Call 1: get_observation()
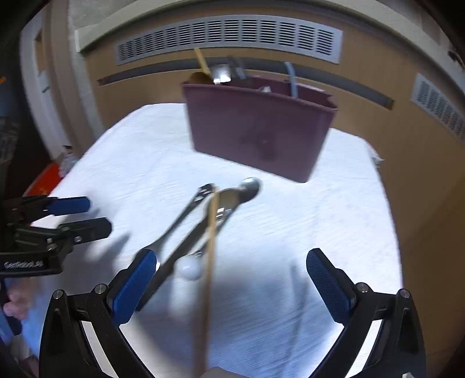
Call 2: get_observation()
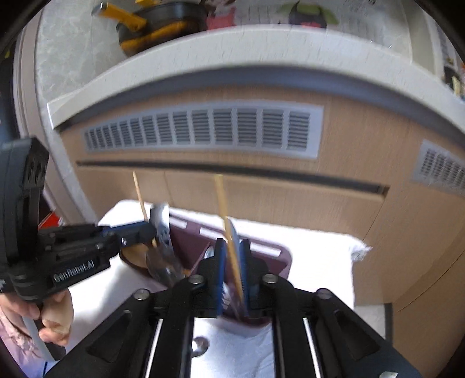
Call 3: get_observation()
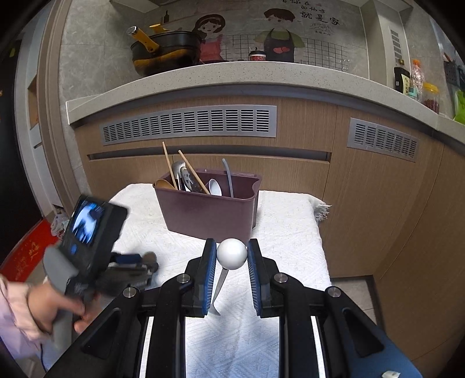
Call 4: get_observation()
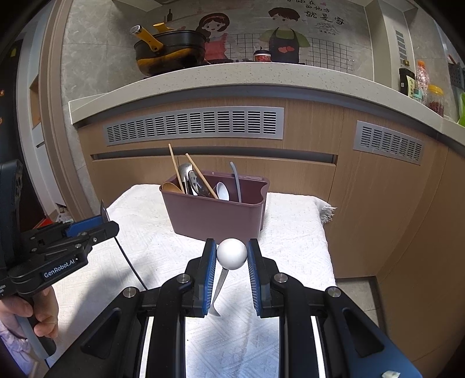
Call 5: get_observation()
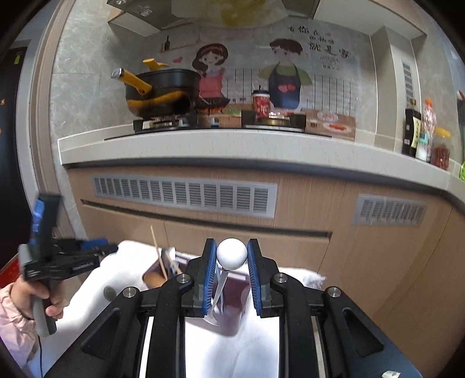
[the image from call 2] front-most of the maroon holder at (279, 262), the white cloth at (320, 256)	the maroon holder
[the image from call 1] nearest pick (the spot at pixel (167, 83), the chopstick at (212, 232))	the chopstick at (212, 232)
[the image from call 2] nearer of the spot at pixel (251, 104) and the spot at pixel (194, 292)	the spot at pixel (194, 292)
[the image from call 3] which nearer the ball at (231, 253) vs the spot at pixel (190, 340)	the ball at (231, 253)
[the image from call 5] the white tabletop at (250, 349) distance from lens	23.9 cm
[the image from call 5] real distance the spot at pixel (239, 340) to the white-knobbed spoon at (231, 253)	27.7 cm
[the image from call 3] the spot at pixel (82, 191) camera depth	59.4 cm
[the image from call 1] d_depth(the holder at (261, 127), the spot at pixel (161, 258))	3.2 cm
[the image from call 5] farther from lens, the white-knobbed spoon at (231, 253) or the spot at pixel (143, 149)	the spot at pixel (143, 149)
